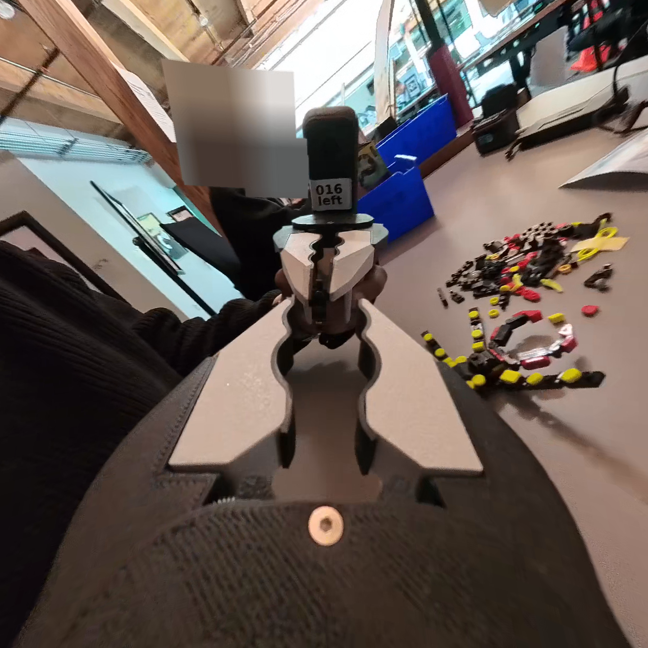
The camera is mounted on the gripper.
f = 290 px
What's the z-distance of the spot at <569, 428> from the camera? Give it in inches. Somewhere near 6.3 inches.
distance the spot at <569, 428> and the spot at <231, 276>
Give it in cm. About 123.8 centimetres apart.
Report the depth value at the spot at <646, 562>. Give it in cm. Its depth is about 11.2 centimetres.
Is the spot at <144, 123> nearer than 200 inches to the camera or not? yes
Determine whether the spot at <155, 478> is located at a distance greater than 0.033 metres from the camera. yes
